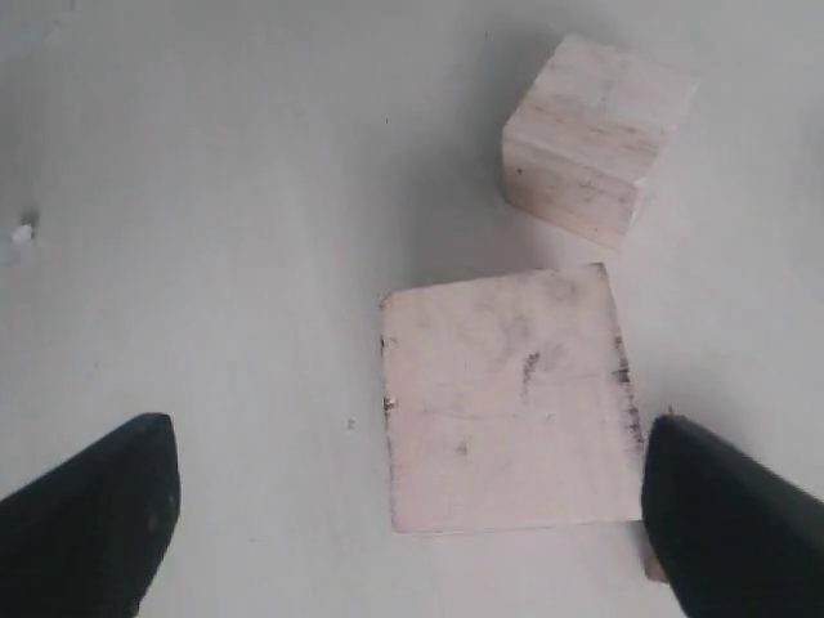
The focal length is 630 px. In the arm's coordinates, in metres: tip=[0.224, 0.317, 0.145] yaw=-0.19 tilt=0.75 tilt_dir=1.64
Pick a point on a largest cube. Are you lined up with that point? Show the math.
Largest cube: pixel (513, 425)
Where the gripper would land if it went straight down: (459, 479)
Gap right in the picture ~ 0.015 m
Gap up in the picture ~ 0.015 m
Picture right, in the arm's axes = (cos(yaw), sin(yaw)) = (cos(-0.19), sin(-0.19)) = (0.982, -0.189)
Picture up, in the arm's axes = (-sin(yaw), cos(yaw)) = (0.189, 0.982)
Move = gap right * picture right + gap up * picture up = 0.015 * (0.982, -0.189) + 0.015 * (0.189, 0.982) = (0.018, 0.012) m
New position = tip + move = (0.224, 0.317) + (0.018, 0.012) = (0.242, 0.329) m
Distance to move = sqrt(0.018**2 + 0.012**2) = 0.022 m
Lined up (within 0.02 m)? 0.022 >= 0.02, so no
